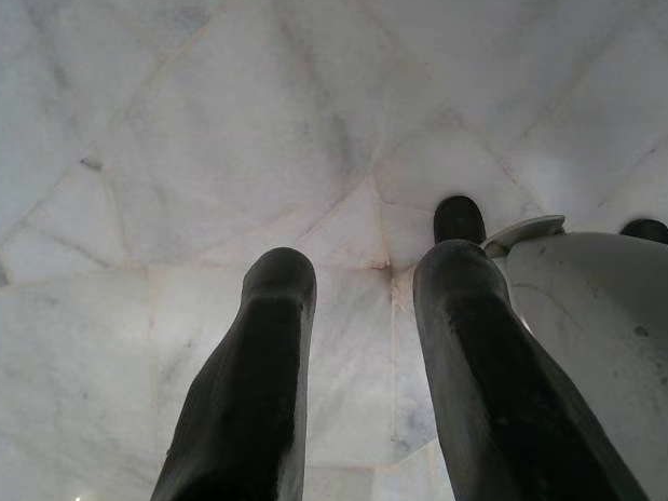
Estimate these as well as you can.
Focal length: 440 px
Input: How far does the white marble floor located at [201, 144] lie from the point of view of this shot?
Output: 60.6 cm, roughly.
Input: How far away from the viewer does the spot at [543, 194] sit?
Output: 58.5 cm.
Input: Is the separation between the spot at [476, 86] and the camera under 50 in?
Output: yes
